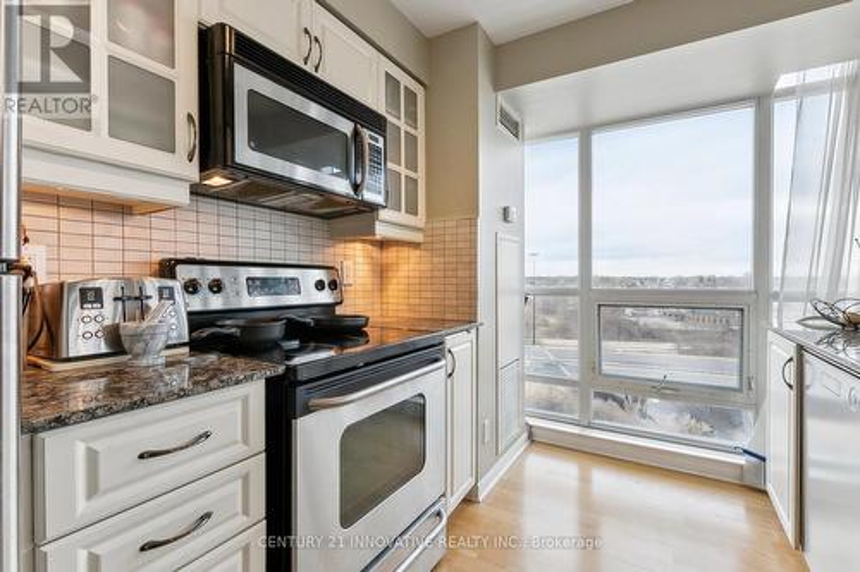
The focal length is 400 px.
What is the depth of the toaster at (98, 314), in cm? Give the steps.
Opposite edges: (28, 326), (186, 306)
Physical size ≈ 38.7 cm
Size in pixels = √((186 − 28)² + (326 − 306)²) = 159 px
Depth = focal length × physical size / size in pixels = 400 × 38.7 / 159 = 97.4 cm
